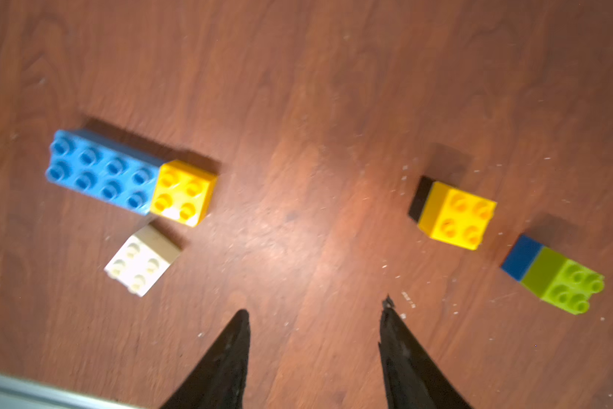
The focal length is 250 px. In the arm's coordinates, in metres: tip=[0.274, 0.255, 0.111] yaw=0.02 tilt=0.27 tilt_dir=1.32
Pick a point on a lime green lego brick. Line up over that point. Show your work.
Lime green lego brick: at (557, 278)
Going straight down, the gripper lands at: (313, 227)
Gap right in the picture ~ 0.167 m
Gap up in the picture ~ -0.022 m
Picture right, in the arm's axes = (cos(yaw), sin(yaw)) = (cos(0.02), sin(0.02)) = (1.000, 0.020)
Picture up, in the arm's axes = (-sin(yaw), cos(yaw)) = (-0.020, 1.000)
Move = gap right * picture right + gap up * picture up = 0.167 * (1.000, 0.020) + (-0.022) * (-0.020, 1.000) = (0.167, -0.019) m
Target = tip + move = (0.274, 0.255) + (0.167, -0.019) = (0.441, 0.236) m
Length of the move = sqrt(0.167**2 + (-0.019)**2) = 0.168 m
Lined up already (within 0.02 m)? 0.168 >= 0.02, so no
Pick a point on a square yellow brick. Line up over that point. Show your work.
Square yellow brick: at (185, 184)
Going straight down, the gripper lands at: (313, 227)
Gap right in the picture ~ -0.083 m
Gap up in the picture ~ 0.036 m
Picture right, in the arm's axes = (cos(yaw), sin(yaw)) = (cos(0.02), sin(0.02)) = (1.000, 0.020)
Picture up, in the arm's axes = (-sin(yaw), cos(yaw)) = (-0.020, 1.000)
Move = gap right * picture right + gap up * picture up = -0.083 * (1.000, 0.020) + 0.036 * (-0.020, 1.000) = (-0.084, 0.034) m
Target = tip + move = (0.274, 0.255) + (-0.084, 0.034) = (0.190, 0.289) m
Length of the move = sqrt((-0.084)**2 + 0.034**2) = 0.091 m
Lined up already (within 0.02 m)? 0.091 >= 0.02, so no
